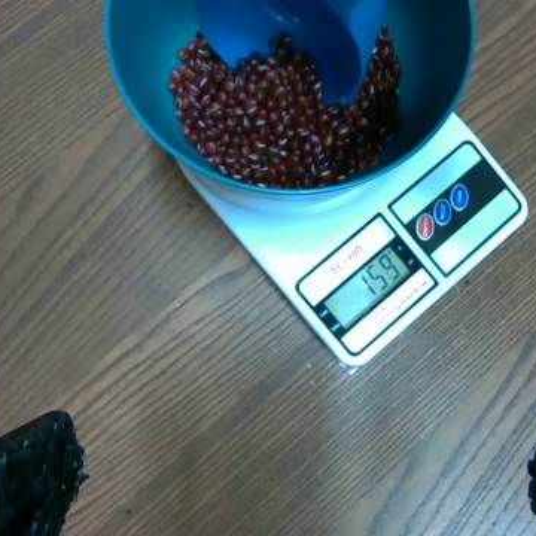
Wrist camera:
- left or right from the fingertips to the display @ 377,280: Right.
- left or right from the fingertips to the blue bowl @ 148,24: Left.
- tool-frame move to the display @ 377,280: 1.4 inches right, 2.3 inches down, 7.2 inches forward.
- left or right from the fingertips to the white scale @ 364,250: Right.
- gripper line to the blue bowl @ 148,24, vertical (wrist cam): 3.0 inches up.
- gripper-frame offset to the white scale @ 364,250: 1.1 inches right, 1.7 inches down, 7.5 inches forward.
